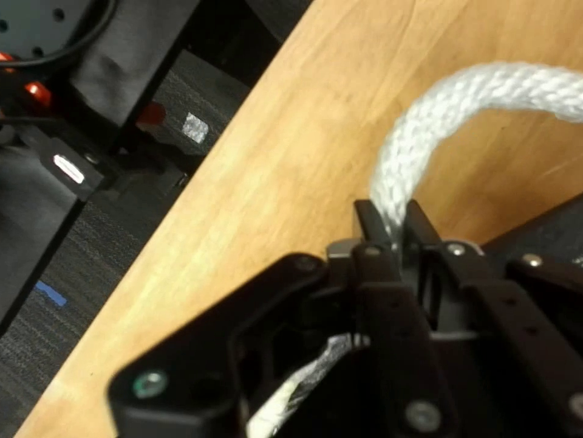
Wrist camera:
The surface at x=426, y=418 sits 0.065 meters from the camera.
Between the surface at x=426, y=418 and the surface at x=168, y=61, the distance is 0.284 meters.
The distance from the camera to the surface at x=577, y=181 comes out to 0.250 meters.
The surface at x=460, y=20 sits 0.255 meters from the camera.
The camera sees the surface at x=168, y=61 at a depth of 0.296 meters.
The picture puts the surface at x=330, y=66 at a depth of 0.273 meters.
